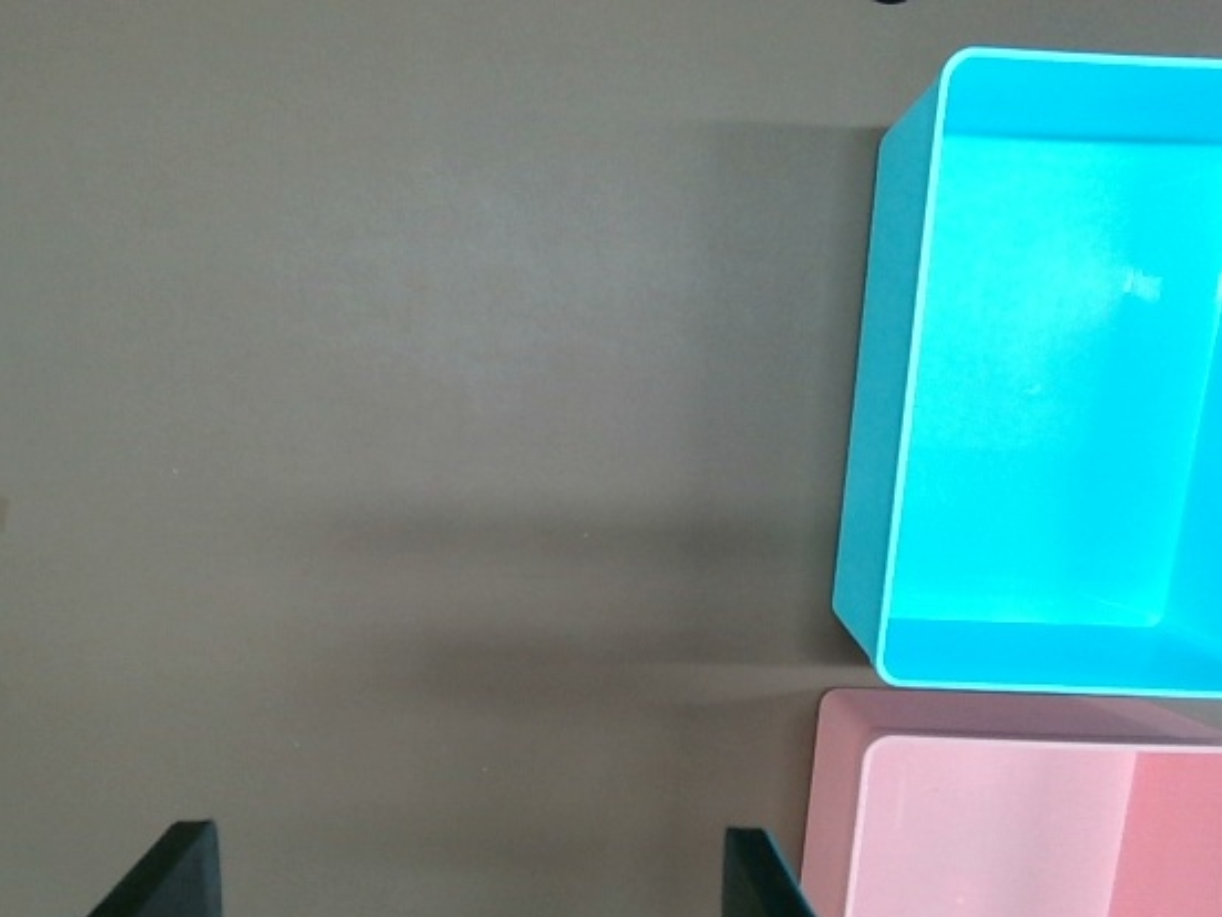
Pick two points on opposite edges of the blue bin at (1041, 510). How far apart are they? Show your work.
Real size: about 32.2 cm
Opposite edges: (1035, 688), (1056, 53)
Apparent size = sqrt((1056 - 1035)^2 + (688 - 53)^2) = 635 px
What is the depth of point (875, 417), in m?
0.483
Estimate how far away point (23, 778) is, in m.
0.582
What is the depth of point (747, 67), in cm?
49.7
